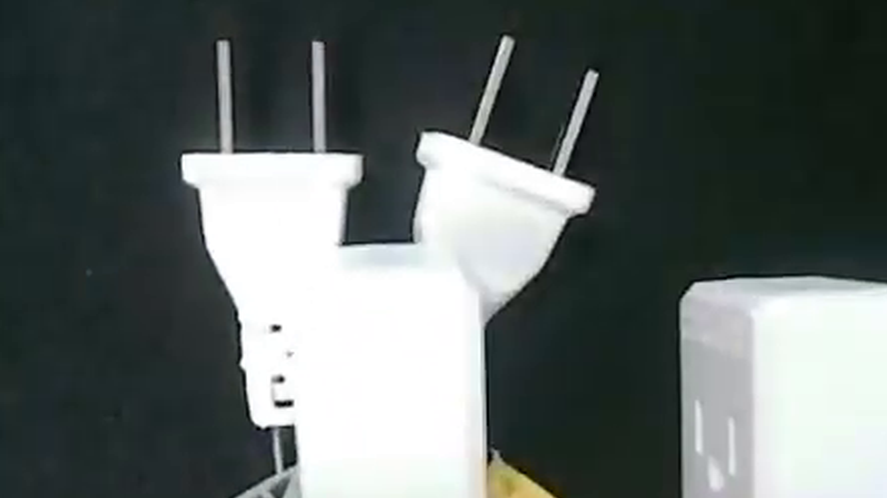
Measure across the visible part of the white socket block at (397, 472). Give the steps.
Actual size ~ 2.1 cm
Edge pixels: (300, 476), (486, 470)
Size in pixels = sqrt((486 - 300)**2 + (476 - 470)**2) = 186 px
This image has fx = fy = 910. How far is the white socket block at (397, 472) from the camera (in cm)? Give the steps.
Depth = focal length * actual size / size in pixels = 910 * 2.1 / 186 = 10.3 cm
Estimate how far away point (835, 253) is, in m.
0.14
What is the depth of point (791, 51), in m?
0.13
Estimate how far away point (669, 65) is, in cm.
13.2
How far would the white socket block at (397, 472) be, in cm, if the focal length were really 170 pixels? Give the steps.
Depth = focal length * actual size / size in pixels = 170 * 2.1 / 186 = 1.9 cm
